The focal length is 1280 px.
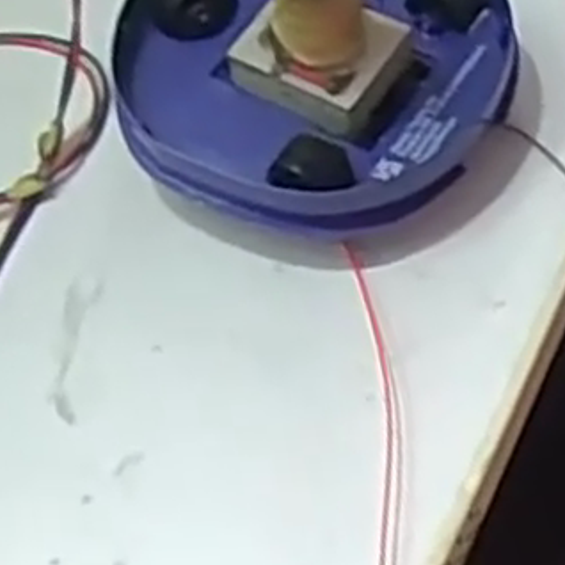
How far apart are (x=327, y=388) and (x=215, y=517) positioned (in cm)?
4.2

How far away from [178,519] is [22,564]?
38mm

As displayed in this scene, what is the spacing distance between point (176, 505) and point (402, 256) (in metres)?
0.087

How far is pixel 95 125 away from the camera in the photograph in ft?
1.268

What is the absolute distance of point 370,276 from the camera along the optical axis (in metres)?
0.341

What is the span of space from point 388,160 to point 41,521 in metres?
0.126

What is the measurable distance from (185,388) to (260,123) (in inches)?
2.95

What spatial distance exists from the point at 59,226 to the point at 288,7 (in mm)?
95

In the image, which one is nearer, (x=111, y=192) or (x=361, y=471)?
(x=361, y=471)

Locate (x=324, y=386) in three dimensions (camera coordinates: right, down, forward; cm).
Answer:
(1.1, 2.6, 32.8)

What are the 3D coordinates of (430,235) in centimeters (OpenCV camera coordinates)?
(4.0, -1.3, 34.1)

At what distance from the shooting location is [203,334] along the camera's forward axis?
34.2 cm

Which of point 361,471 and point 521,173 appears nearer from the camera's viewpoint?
point 361,471

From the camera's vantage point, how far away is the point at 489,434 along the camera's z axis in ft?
1.014

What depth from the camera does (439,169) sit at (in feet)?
1.107

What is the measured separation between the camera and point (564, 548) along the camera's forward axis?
55.5 centimetres

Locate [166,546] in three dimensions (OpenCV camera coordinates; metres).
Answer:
(-0.027, 0.062, 0.310)

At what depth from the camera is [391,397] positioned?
32.0cm

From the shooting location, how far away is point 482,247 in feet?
1.107

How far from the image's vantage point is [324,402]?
326 millimetres
